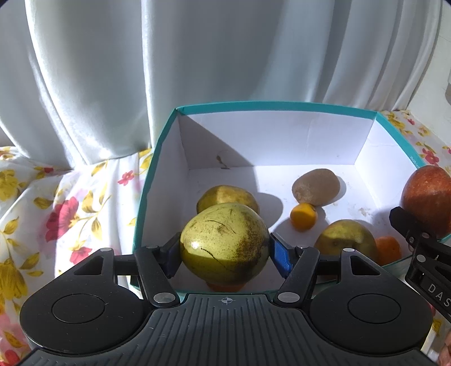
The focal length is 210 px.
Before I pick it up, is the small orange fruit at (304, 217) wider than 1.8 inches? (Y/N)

N

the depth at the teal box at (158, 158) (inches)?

7.2 inches

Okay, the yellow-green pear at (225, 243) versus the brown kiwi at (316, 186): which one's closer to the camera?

the yellow-green pear

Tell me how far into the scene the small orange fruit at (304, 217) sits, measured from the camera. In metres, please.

0.223 metres

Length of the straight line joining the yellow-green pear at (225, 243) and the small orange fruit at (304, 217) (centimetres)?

14.6 centimetres

